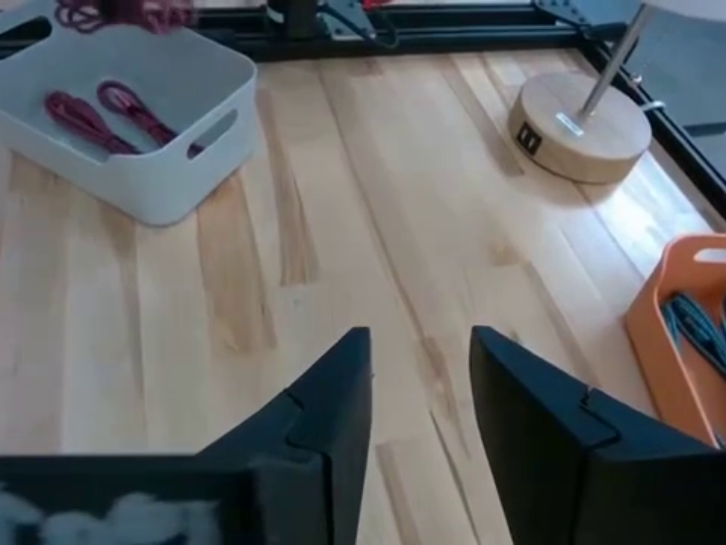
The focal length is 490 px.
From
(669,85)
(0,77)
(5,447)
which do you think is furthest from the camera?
(669,85)

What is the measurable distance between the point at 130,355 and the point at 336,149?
250mm

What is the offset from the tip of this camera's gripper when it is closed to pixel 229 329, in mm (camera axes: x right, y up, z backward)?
(-108, -21, -238)

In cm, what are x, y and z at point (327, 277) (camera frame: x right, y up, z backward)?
(-2.7, -0.4, -37.9)

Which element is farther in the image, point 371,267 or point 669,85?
point 669,85

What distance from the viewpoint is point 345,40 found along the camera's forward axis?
1.730 feet

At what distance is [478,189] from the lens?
1.485 feet

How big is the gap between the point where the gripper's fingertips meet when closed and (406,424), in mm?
228

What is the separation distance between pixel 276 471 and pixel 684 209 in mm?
550

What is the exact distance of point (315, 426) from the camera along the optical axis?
65 millimetres

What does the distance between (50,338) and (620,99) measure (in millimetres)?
559

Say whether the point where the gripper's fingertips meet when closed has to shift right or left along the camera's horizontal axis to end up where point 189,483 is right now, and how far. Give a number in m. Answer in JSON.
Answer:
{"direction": "left", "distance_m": 0.028}

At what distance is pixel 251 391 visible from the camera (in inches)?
12.70

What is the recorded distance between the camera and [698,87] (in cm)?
226.8

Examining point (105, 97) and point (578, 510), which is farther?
point (105, 97)

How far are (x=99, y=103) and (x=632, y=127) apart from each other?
0.510m

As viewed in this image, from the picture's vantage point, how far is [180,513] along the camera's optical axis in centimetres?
3.6

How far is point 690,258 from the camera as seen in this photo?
355 mm

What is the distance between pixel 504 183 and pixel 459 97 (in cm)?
13.0

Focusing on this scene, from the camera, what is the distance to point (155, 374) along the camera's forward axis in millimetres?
322

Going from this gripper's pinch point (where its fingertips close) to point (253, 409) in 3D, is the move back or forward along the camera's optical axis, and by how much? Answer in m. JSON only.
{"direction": "forward", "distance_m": 0.208}

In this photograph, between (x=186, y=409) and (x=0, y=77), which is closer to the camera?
(x=186, y=409)

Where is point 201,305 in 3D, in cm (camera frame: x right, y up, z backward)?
(-11.3, -2.3, -35.4)

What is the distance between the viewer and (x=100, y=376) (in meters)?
0.317

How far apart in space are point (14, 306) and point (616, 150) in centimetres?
51.1

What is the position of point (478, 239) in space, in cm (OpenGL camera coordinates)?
(9.9, 2.8, -41.8)

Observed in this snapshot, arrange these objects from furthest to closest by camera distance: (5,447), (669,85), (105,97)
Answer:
(669,85), (105,97), (5,447)
